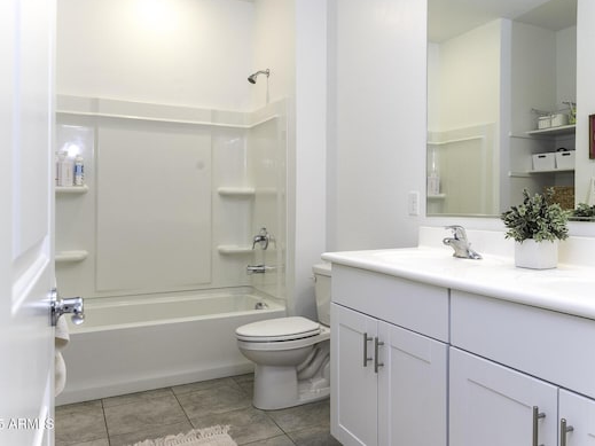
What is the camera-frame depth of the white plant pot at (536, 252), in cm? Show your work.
Opposite edges: (514, 253), (558, 253)
True span across the line of sight ≈ 15.1 cm
Apparent span = 558 − 514 = 44 px
Focal length ≈ 460 px
Depth = focal length × true span / apparent span = 460 × 15.1 / 44 = 157.9 cm
